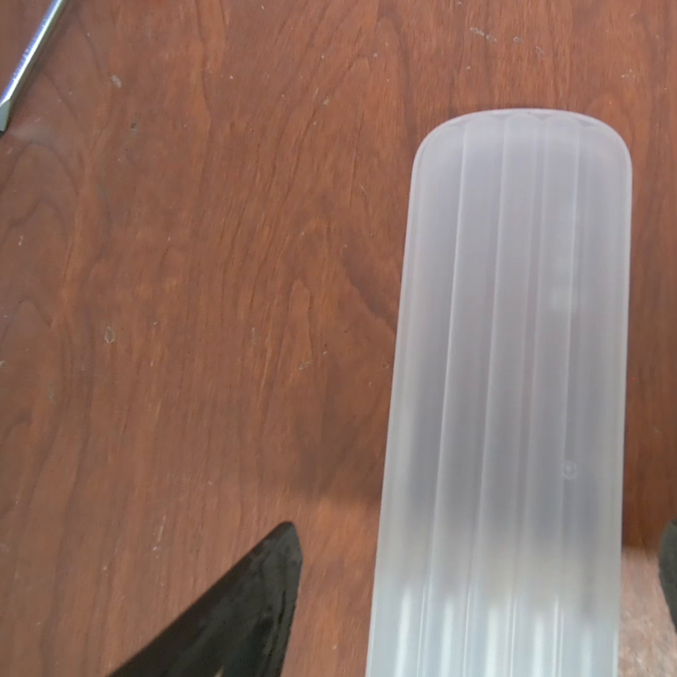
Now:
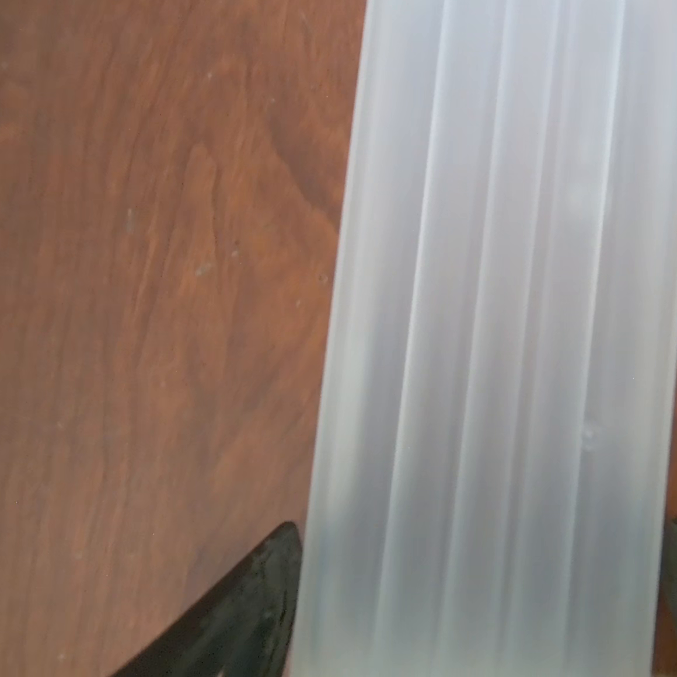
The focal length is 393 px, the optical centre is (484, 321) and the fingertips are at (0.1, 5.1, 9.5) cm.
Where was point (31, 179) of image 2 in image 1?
[188, 313]
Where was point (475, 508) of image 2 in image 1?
[496, 524]
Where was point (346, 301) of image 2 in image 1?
[402, 380]
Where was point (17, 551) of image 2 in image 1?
[184, 575]
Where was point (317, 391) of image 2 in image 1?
[384, 445]
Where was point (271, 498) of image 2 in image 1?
[358, 527]
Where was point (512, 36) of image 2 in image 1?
[505, 188]
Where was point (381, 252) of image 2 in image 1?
[424, 344]
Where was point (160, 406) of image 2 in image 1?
[278, 464]
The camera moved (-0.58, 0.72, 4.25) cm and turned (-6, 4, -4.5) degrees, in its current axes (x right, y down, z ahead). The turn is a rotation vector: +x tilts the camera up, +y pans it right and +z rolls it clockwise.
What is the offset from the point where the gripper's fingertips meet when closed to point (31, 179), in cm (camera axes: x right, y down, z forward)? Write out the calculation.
Same point in image 1: (188, 313)
Lens distortion: small
Without the rotation = (188, 313) rotated by (6, -4, 4.5) degrees = (142, 244)
Disparity in x = 142 - 31 = 111 px
Pixels from centre = 142 - 484 = -342 px
Depth = (focal length · move right - pixels from centre · move ahead) / disparity = (393 · (-0.58) - (-342) · 4.25) / 111 = (-227.94 - (-1453.5)) / 111 = 1225.56 / 111 = 11.0 cm
Right of the camera ≈ -12.7 cm
Down from the camera ≈ -3.7 cm
From the fingertips = (right, down, depth) - fingertips = (-12.7, -3.7, 11.0) - (0.1, 5.1, 9.5) = (-12.8, -8.8, 1.5) cm
Between the fingers? no
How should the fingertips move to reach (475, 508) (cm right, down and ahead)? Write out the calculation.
Same point in image 1: (496, 524)
Lens distortion: small, but non-square pixels can throw off triangulation
Depth ≈ 9.7 cm
Right of the camera ≈ -0.2 cm
Down from the camera ≈ 4.3 cm
From the fingertips = (right, down, depth) - fingertips = (-0.2, 4.3, 9.7) - (0.1, 5.1, 9.5) = (-0.3, -0.8, 0.2) cm
Between the fingers? maybe
